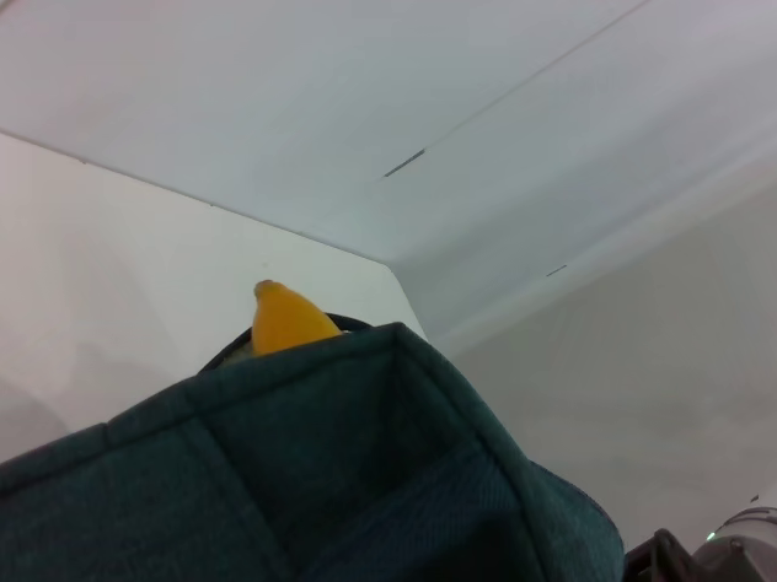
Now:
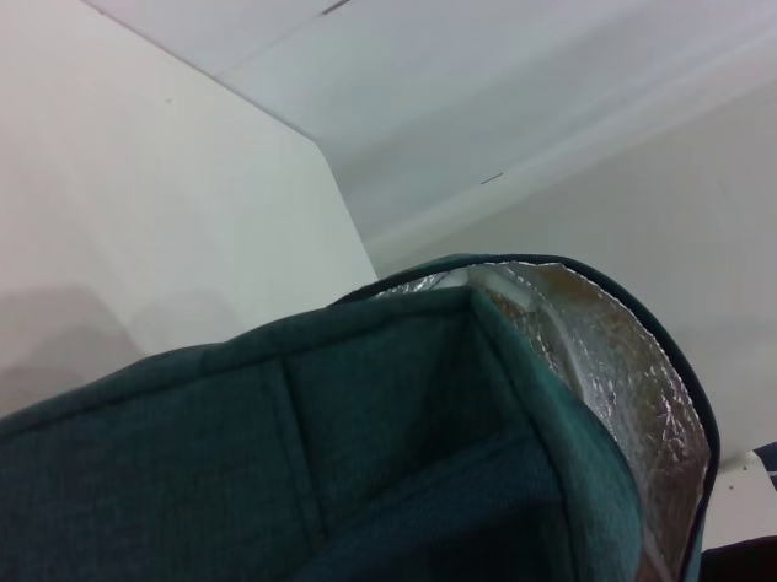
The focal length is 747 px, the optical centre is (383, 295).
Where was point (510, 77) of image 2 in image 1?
[557, 194]
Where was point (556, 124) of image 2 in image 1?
[610, 222]
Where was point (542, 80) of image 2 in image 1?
[588, 192]
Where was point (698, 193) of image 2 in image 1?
[765, 268]
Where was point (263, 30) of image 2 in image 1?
[337, 196]
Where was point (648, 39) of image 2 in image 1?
[684, 148]
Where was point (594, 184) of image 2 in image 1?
[659, 266]
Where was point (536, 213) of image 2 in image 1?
[605, 295]
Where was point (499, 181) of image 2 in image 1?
[564, 272]
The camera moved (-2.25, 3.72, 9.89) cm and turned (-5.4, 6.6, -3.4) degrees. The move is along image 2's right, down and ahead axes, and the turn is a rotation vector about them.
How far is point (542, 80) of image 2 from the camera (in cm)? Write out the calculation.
Same point in image 1: (588, 192)
Lens distortion: small
With the camera's turn undone = (588, 192) rotated by (5.4, -6.6, 3.4) degrees = (508, 132)
Shift in y = 132 - 80 = 52 px
Pixels from centre = 132 - 295 = -163 px
Depth = (focal length * move down - pixels from centre * move ahead) / shift = (747 * 3.72 - (-163) * 9.89) / 52 = (2778.84 - (-1612.07)) / 52 = 4390.91 / 52 = 84.4 cm
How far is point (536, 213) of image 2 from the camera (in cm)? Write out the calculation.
Same point in image 1: (605, 295)
Lens distortion: small
With the camera's turn undone = (605, 295) rotated by (5.4, -6.6, 3.4) degrees = (516, 236)
Shift in y = 236 - 213 = 23 px
Pixels from centre = 236 - 295 = -59 px
Depth = (focal length * move down - pixels from centre * move ahead) / shift = (747 * 3.72 - (-59) * 9.89) / 23 = (2778.84 - (-583.51)) / 23 = 3362.35 / 23 = 146.2 cm
